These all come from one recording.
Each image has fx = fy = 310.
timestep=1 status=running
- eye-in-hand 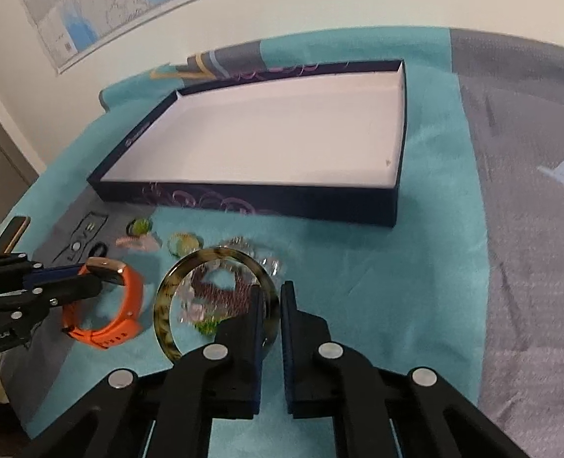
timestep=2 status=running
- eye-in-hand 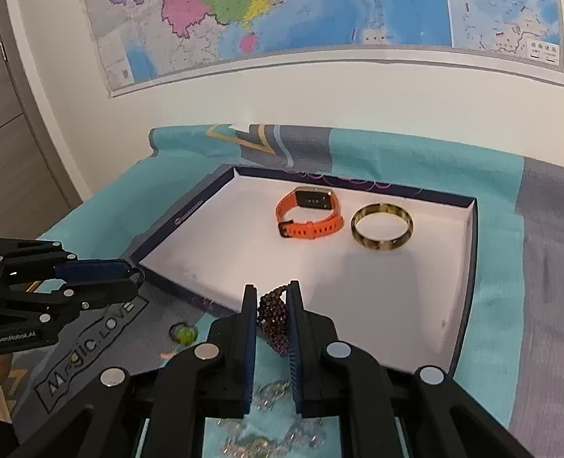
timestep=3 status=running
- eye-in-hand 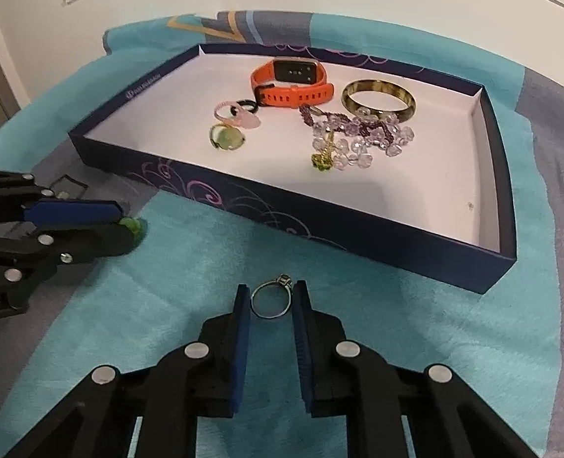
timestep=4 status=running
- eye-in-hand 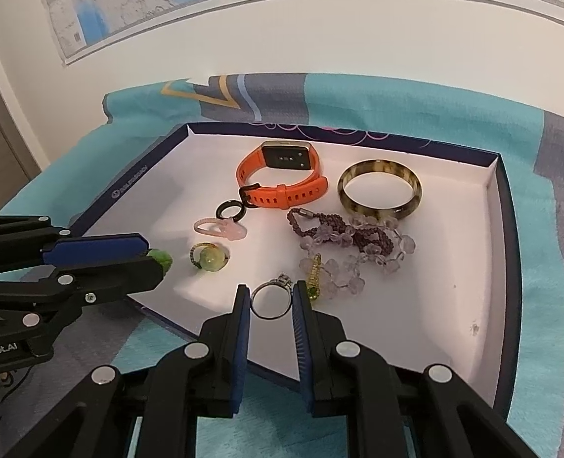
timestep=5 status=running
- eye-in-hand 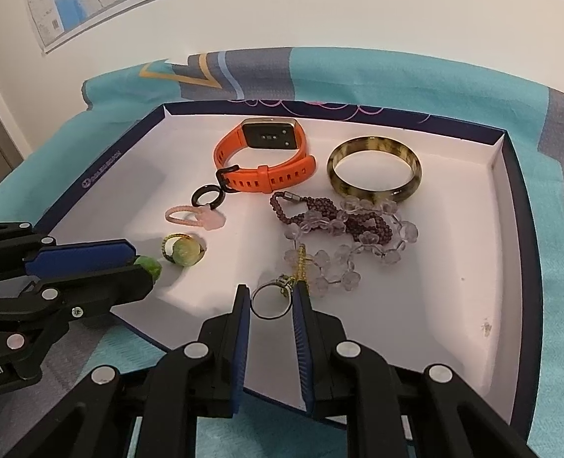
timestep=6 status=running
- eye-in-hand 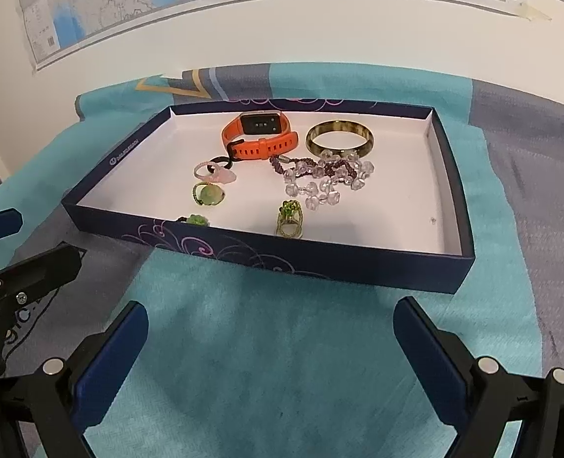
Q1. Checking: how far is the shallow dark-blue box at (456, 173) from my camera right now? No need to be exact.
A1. It's 177mm away.

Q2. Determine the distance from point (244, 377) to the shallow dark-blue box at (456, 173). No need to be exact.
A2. Around 178mm.

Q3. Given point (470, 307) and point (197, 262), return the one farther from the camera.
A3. It would be point (197, 262).

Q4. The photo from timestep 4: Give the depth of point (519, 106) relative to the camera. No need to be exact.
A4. It's about 203mm away.

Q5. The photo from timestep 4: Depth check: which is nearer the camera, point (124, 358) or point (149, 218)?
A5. Closer: point (124, 358)

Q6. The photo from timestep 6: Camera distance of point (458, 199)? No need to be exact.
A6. 166mm from the camera.

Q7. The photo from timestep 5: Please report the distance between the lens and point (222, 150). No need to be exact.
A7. Its depth is about 213mm.

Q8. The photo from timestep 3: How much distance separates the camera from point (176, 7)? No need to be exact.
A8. Maybe 362mm.

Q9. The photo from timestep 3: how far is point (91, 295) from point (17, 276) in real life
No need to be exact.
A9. Roughly 57mm in a straight line.

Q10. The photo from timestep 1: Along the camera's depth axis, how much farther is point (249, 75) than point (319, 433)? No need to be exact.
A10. By about 207mm.

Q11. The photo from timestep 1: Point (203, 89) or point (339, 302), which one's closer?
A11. Point (339, 302) is closer to the camera.

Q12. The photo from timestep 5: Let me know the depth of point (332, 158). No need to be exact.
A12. It's about 192mm away.

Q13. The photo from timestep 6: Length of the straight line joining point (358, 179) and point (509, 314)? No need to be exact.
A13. Straight line: 146mm.

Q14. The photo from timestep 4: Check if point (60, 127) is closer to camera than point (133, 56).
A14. No

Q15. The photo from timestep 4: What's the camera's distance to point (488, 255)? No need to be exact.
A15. Its depth is about 158mm.

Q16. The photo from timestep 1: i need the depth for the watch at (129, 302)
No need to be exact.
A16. Looks like 161mm.

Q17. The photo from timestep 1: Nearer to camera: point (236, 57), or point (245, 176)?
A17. It's point (245, 176).

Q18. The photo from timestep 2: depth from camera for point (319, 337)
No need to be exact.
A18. Looks like 90mm.

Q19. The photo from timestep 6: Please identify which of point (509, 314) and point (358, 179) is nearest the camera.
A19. Point (509, 314).

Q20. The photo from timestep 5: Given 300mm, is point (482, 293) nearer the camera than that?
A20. Yes

